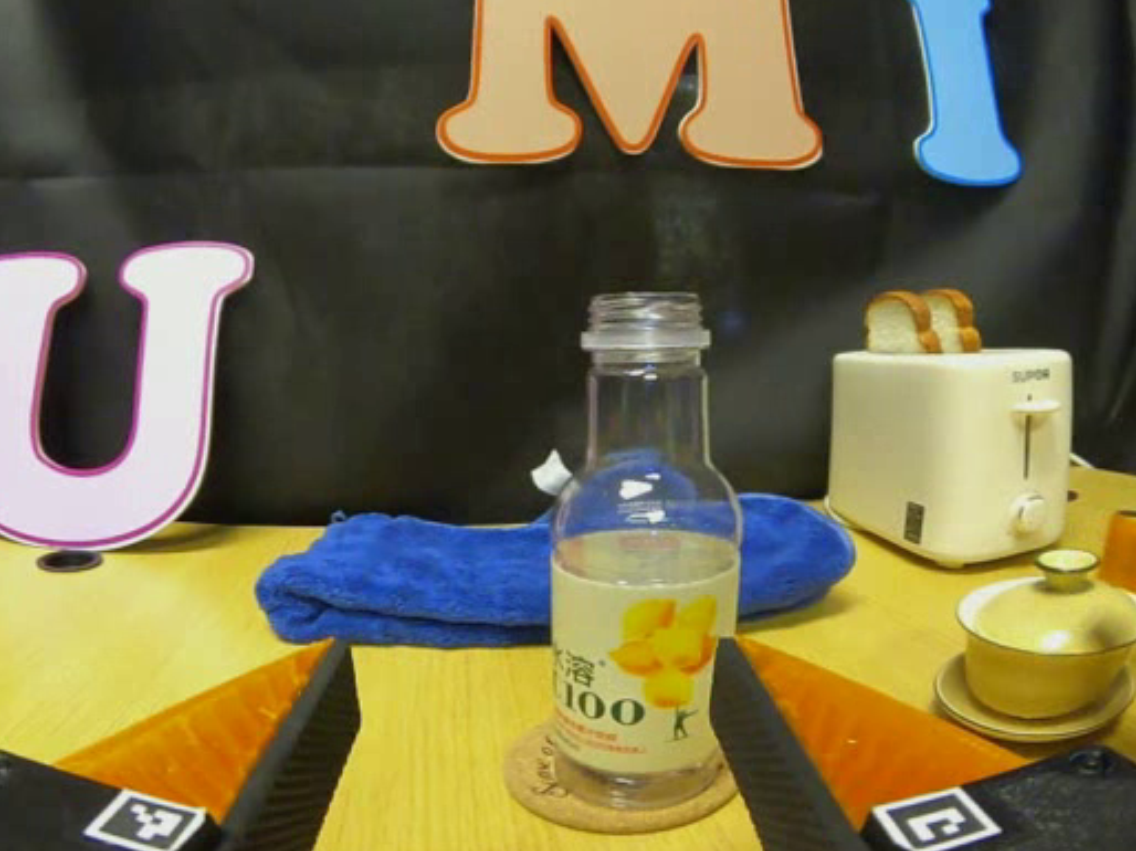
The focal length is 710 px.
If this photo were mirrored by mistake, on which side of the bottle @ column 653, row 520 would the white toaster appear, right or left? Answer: Left
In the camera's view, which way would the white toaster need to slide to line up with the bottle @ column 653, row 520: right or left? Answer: Left
